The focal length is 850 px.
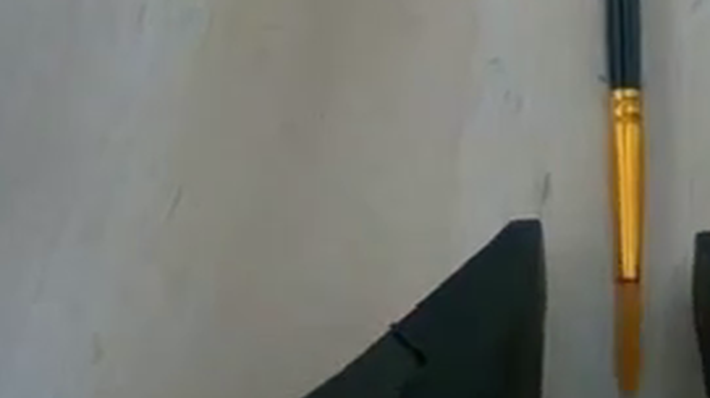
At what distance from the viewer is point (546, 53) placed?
0.099 m

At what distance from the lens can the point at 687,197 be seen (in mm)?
91

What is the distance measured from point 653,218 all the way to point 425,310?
0.029 meters

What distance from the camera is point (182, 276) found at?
97 mm

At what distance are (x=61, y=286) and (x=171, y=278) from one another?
11 mm

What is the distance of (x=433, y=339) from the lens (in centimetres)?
7.5

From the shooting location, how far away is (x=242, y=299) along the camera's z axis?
9.5cm

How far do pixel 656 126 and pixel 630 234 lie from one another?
0.54 inches

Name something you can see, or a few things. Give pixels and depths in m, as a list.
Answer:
- gold ferrule [622, 174]: 0.092 m

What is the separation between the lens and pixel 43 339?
0.097 metres

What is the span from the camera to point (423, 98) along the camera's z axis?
9.9 cm

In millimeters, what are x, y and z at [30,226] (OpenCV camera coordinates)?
(-34, 3, 101)

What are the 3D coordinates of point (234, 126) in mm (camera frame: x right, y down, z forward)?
(-13, -8, 101)

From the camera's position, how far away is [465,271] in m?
0.091
